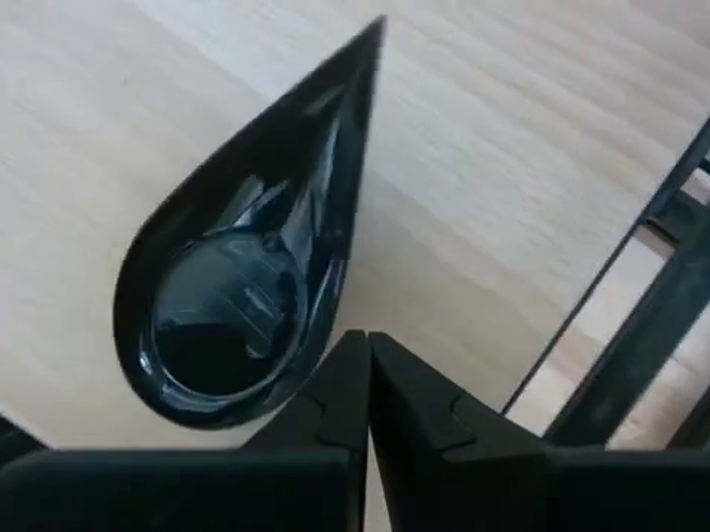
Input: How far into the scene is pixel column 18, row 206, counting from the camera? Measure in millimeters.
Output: 110
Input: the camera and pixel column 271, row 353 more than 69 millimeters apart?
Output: Yes.
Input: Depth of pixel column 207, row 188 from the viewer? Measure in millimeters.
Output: 102
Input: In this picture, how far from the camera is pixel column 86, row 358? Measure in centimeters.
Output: 11.1
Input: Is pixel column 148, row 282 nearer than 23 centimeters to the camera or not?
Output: Yes.
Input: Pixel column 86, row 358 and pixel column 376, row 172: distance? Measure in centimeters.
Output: 8.2
